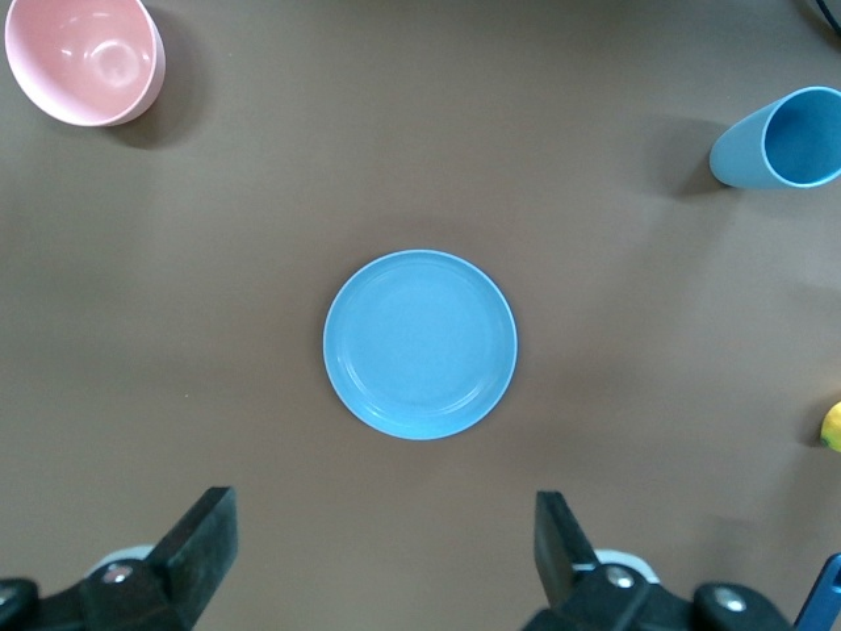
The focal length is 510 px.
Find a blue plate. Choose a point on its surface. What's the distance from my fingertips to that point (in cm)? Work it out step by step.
Where the fingertips would meet: pixel (390, 502), depth ≈ 16.4 cm
Blue plate: pixel (418, 329), depth ≈ 53.8 cm
Ahead = object depth - fingertip depth = 53.8 - 16.4 = 37.4 cm
Right of the fingertips ≈ 0.5 cm
Down from the fingertips ≈ -4.7 cm
Straight-line distance = √(ahead² + right² + down²) = √(37.4² + 0.5² + (-4.7)²) = 37.7 cm
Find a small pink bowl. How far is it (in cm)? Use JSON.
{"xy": [86, 58], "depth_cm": 49.2}
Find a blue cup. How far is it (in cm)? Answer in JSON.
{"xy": [786, 145], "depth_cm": 47.1}
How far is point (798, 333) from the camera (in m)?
0.533
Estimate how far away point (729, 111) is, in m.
0.500
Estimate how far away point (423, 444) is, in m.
0.562
